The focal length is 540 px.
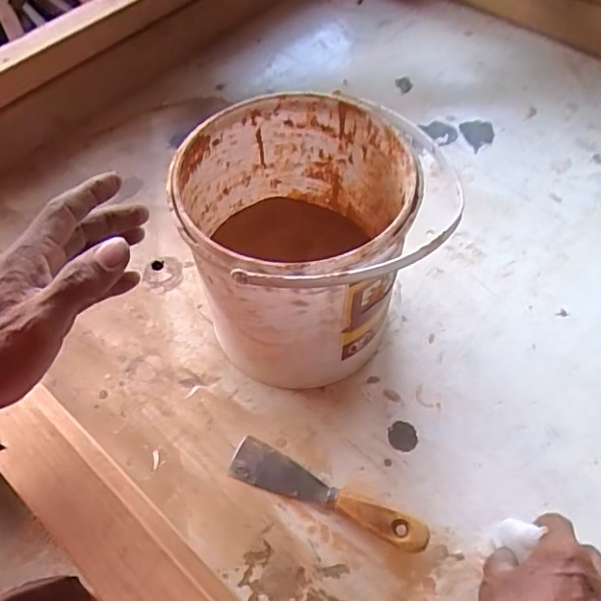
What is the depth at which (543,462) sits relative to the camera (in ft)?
1.518

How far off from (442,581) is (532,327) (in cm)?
25.3

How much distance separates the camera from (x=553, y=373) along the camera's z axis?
507 mm

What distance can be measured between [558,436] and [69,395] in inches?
17.64

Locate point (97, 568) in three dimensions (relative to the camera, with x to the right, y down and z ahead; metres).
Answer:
(-0.125, 0.165, 0.331)

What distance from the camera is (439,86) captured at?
2.440ft

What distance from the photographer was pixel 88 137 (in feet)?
2.299

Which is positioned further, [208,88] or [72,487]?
[208,88]

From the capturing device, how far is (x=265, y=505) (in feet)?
1.466

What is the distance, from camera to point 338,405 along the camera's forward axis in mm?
494

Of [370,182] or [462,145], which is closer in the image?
[370,182]

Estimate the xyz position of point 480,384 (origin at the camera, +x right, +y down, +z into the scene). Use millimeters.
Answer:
(167, 79, 501)

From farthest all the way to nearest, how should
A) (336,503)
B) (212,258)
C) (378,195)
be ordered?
(378,195), (336,503), (212,258)

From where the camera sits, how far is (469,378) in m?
0.504

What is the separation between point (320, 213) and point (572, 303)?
27.2 cm

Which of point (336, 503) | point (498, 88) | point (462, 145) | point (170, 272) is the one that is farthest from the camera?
point (498, 88)

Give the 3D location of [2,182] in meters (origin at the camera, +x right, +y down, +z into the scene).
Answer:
(-0.363, -0.144, 0.653)

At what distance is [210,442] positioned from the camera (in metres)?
0.478

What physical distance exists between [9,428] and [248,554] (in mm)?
205

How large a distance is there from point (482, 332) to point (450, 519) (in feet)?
0.599

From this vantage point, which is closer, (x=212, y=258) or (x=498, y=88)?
(x=212, y=258)

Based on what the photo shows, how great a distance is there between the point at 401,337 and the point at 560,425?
0.160 m

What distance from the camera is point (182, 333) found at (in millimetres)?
536
